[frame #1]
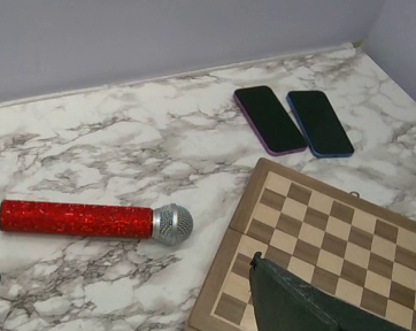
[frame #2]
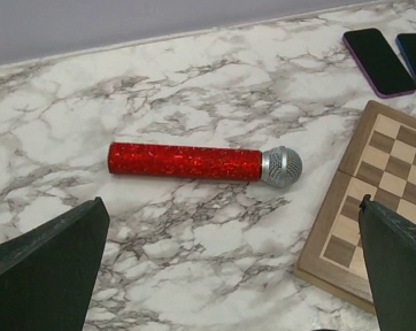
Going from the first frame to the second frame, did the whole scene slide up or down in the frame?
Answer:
Up
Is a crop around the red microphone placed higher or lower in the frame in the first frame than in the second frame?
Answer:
Lower
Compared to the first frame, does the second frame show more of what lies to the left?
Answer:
Yes
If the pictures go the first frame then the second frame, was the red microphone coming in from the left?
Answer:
Yes
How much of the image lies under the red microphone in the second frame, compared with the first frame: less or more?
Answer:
More
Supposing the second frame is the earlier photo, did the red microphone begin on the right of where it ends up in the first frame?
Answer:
Yes
